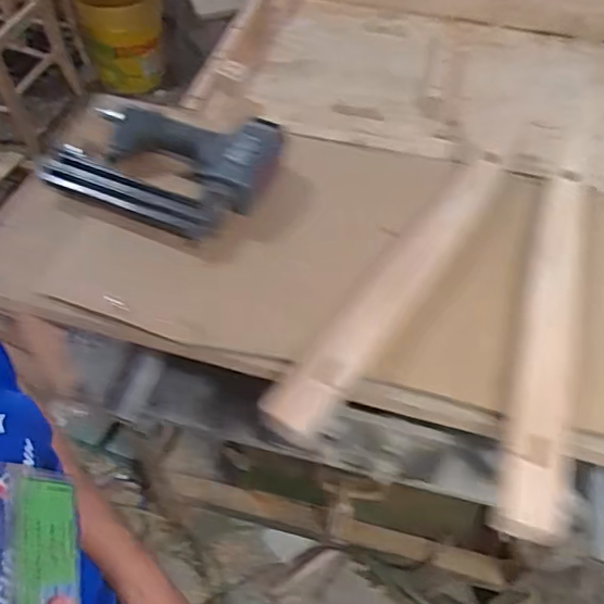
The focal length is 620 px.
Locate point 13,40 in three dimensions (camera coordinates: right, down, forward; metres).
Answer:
(-1.012, -0.917, 2.166)

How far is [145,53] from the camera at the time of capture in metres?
2.224

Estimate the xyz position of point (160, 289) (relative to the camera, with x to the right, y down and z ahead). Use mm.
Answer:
(-144, -13, 626)

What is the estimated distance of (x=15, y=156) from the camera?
6.582 ft

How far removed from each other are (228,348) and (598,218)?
0.429 meters

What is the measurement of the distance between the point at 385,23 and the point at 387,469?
90.1 centimetres

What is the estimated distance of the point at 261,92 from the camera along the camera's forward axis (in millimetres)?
1032

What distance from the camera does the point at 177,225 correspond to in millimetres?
654

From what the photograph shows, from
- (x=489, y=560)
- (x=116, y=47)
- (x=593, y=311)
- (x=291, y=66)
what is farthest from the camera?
(x=116, y=47)

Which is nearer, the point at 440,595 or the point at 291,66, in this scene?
the point at 291,66

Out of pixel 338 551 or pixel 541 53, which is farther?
pixel 338 551

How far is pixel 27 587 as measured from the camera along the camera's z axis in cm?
29.3

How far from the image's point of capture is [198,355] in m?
0.600

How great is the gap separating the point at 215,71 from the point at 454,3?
52.8cm

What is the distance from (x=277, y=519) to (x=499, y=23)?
1.108 meters

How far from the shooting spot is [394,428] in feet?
2.021

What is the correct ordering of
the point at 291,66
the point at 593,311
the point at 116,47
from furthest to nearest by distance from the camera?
the point at 116,47, the point at 291,66, the point at 593,311

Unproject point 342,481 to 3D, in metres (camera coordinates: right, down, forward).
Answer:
(0.074, 0.326, 1.120)

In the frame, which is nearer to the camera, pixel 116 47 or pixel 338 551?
pixel 338 551

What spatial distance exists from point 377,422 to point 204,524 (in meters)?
0.932

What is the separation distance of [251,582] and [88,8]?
1.898 meters

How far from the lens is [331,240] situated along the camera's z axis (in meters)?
0.657

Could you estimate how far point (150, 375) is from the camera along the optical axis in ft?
2.321
